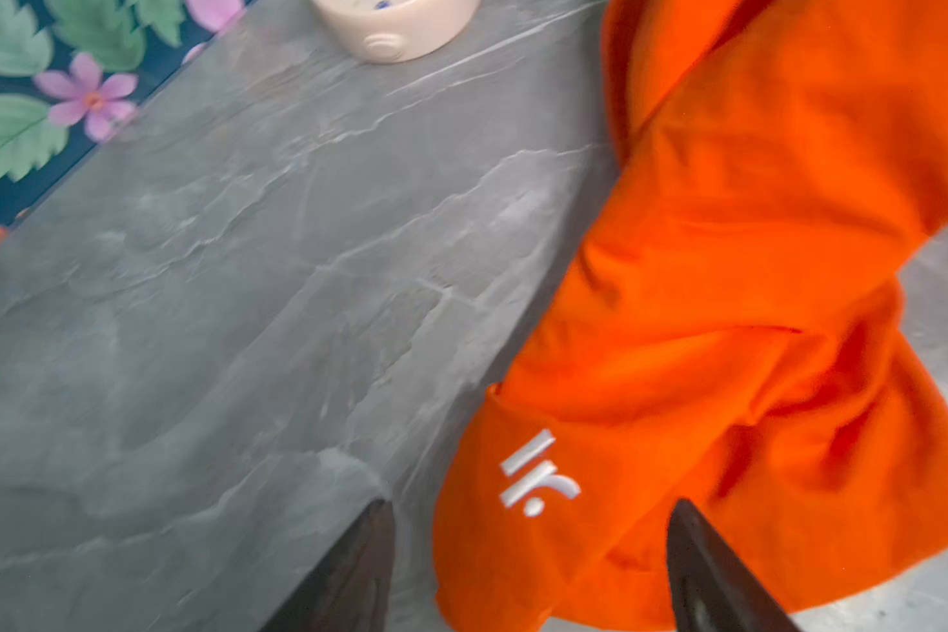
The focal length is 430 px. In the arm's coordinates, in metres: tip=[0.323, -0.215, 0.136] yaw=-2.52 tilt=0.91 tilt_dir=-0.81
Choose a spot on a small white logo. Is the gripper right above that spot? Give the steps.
Small white logo: pixel (538, 475)
Going straight down, the gripper lands at: (566, 512)
Gap right in the image ≈ -0.011 m
Gap up in the image ≈ 0.013 m
Image right, in the arm's axes = (cos(yaw), sin(yaw)) = (cos(-2.52), sin(-2.52)) = (-0.813, -0.582)
Image up, in the arm's axes = (-sin(yaw), cos(yaw)) = (0.582, -0.813)
Move = gap right * image right + gap up * image up = -0.011 * (-0.813, -0.582) + 0.013 * (0.582, -0.813) = (0.017, -0.004) m
Target = tip + move = (0.323, -0.215) + (0.017, -0.004) = (0.340, -0.219) m
Length of the move = sqrt(0.017^2 + (-0.004)^2) = 0.017 m
Lined up (within 0.02 m)? 0.017 < 0.02, so yes
